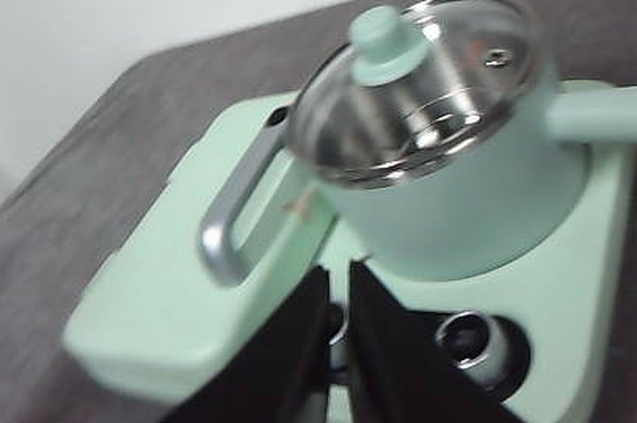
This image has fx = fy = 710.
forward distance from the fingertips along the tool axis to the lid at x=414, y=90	11 in
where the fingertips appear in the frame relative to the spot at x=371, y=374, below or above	Above
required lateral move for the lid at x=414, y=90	Right
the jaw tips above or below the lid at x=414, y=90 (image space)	Below
